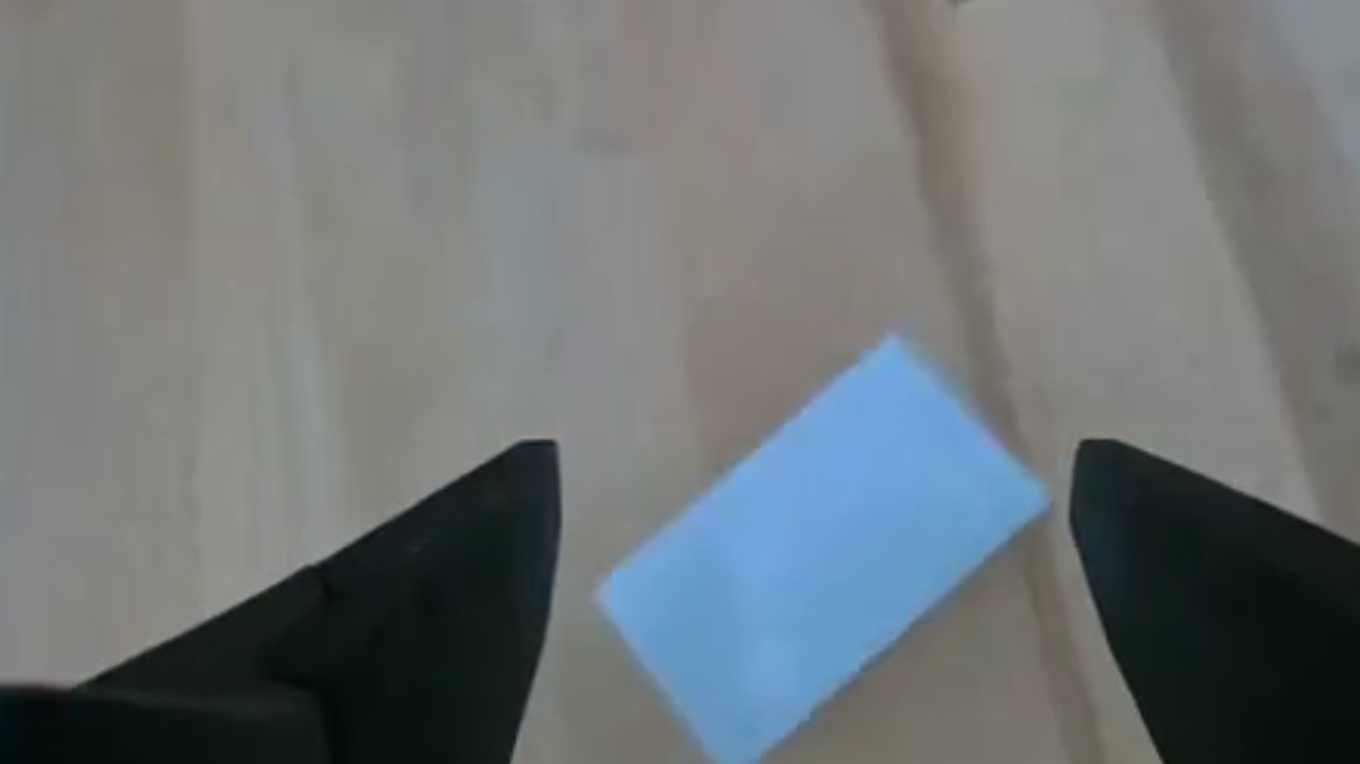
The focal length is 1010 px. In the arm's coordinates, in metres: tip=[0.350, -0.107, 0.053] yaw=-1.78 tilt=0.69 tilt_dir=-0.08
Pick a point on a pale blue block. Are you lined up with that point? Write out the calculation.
Pale blue block: pixel (823, 549)
Where the gripper would land if it went straight down: (817, 516)
Gap right in the image ≈ 0.000 m
Gap up in the image ≈ -0.005 m
Image right, in the arm's axes = (cos(yaw), sin(yaw)) = (cos(-1.78), sin(-1.78)) = (-0.208, -0.978)
Image up, in the arm's axes = (-sin(yaw), cos(yaw)) = (0.978, -0.208)
Move = gap right * image right + gap up * image up = 0.000 * (-0.208, -0.978) + (-0.005) * (0.978, -0.208) = (-0.005, 0.001) m
Goal = tip + move = (0.350, -0.107) + (-0.005, 0.001) = (0.345, -0.106) m
Distance to move = sqrt((-0.005)^2 + 0.001^2) = 0.005 m
Lined up (within 0.02 m)? 0.005 < 0.02, so yes
